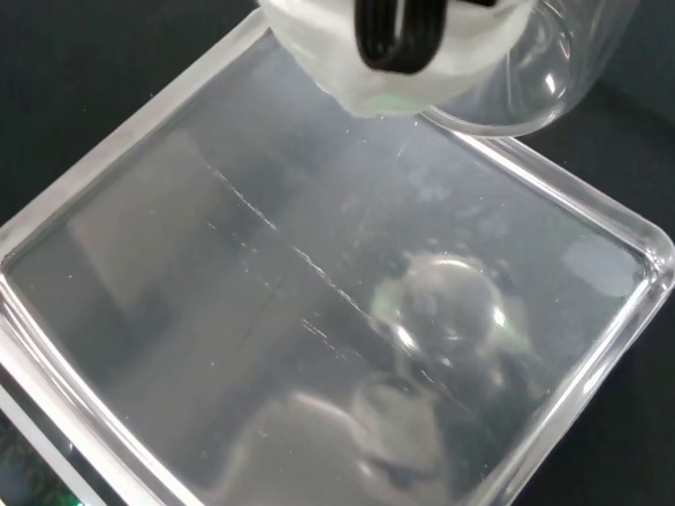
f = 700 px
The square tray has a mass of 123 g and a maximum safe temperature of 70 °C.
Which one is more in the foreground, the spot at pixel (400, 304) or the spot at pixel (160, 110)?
the spot at pixel (400, 304)

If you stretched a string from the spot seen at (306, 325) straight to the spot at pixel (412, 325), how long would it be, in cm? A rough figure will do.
3 cm

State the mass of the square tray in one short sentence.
The square tray has a mass of 123 g.

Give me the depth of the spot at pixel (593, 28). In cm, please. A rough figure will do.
36 cm

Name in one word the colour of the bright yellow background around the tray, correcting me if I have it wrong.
Black

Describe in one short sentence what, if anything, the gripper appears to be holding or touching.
It's unclear whether anything is held, but a see-through rounded object is beside the white part at the top edge.

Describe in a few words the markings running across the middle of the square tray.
Thin, pale, broken scratch-like lines

